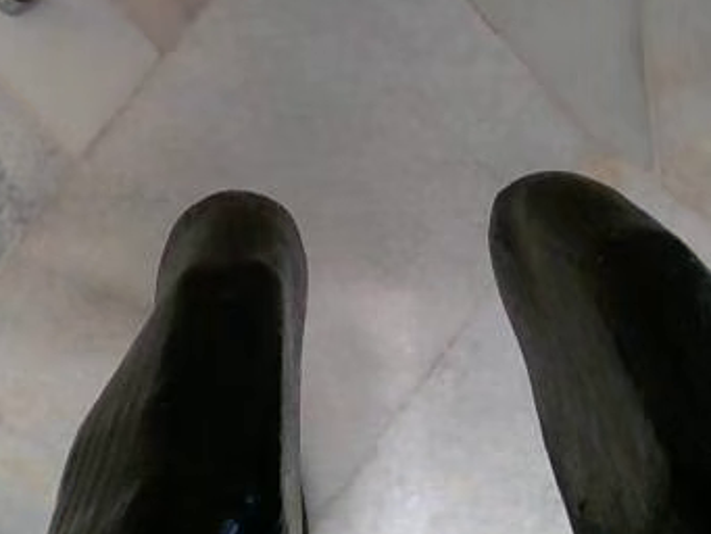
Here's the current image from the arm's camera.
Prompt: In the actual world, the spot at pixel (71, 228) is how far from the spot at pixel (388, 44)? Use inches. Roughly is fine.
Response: About 12 in apart.

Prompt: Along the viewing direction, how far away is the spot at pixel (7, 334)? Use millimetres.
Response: Approximately 653 mm.

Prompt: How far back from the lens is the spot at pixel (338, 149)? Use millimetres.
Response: Maybe 663 mm.

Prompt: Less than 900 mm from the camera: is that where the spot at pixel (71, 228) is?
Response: yes

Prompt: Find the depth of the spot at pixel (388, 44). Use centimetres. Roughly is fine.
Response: The spot at pixel (388, 44) sits about 67 cm away.

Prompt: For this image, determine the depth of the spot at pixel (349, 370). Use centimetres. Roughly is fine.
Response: About 65 cm.

